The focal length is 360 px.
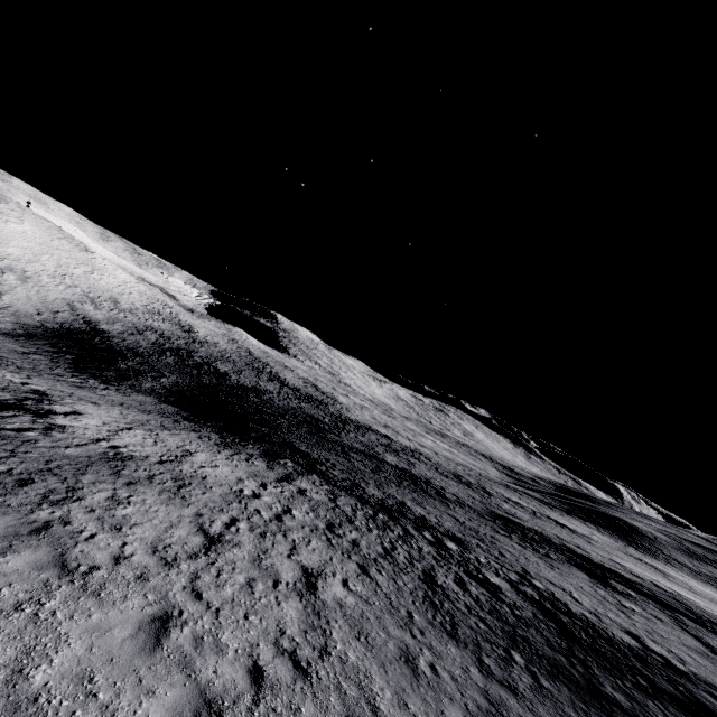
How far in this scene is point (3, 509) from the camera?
8.24 meters

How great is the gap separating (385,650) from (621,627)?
14154 millimetres

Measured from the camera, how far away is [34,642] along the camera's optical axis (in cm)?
541

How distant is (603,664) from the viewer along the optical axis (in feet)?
40.0

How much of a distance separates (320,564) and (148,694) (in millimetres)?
7266

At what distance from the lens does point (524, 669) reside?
34.1ft

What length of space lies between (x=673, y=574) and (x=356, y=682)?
55.8 meters

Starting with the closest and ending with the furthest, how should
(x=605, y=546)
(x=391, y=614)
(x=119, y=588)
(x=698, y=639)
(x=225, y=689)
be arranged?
(x=225, y=689) < (x=119, y=588) < (x=391, y=614) < (x=698, y=639) < (x=605, y=546)

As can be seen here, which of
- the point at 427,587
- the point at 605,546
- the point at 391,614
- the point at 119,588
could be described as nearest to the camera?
the point at 119,588

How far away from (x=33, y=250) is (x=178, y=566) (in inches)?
3946

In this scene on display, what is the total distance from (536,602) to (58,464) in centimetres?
1959

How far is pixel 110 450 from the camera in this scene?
15164mm

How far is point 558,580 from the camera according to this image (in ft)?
66.0

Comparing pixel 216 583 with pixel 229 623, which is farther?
pixel 216 583

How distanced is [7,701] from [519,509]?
4957 centimetres

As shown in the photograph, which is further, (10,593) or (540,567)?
(540,567)

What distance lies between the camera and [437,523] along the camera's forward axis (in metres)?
24.2

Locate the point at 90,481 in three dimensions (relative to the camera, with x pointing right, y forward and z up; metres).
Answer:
(-8.57, 11.45, -3.92)

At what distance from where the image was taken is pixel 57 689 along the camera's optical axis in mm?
4902

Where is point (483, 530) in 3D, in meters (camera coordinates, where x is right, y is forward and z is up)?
(9.34, 26.81, -12.86)

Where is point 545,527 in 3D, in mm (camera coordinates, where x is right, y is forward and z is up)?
(19886, 38219, -17975)

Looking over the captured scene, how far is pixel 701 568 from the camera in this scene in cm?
5741

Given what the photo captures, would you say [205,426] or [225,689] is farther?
[205,426]
